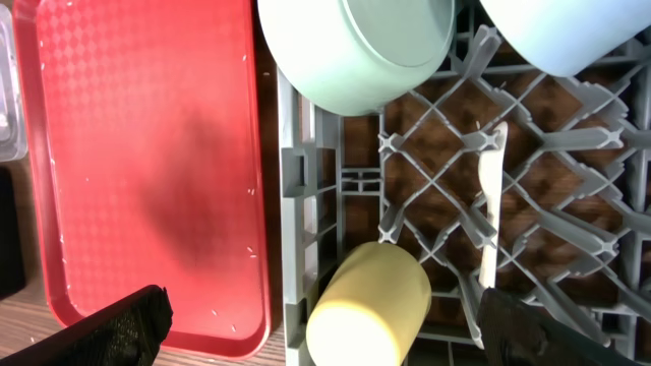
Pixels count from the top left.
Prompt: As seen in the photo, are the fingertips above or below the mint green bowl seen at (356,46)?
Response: The fingertips appear below the mint green bowl seen at (356,46) in the photo.

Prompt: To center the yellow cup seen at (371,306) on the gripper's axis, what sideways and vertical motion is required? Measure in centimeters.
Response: In gripper coordinates, pointing the fingers straight at the yellow cup seen at (371,306) calls for a shift of 2.7 cm to the right and 6.9 cm down.

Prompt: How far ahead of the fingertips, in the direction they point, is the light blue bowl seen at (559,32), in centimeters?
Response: 8.8 cm forward.

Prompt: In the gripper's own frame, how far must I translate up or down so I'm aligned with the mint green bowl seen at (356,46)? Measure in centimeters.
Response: The up/down move of the end effector in its own frame that lines it up with the mint green bowl seen at (356,46) is 6.5 cm up.

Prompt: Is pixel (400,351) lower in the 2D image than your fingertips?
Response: Yes.

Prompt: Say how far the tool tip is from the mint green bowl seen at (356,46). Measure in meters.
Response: Close to 0.117 m.

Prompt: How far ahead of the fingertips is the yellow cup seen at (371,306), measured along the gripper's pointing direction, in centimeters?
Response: Close to 6.8 cm.

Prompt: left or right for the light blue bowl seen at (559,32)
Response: Right, no doubt.

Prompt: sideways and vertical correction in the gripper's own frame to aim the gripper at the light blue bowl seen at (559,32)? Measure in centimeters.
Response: Move 10.5 cm to the right and 7.2 cm up.

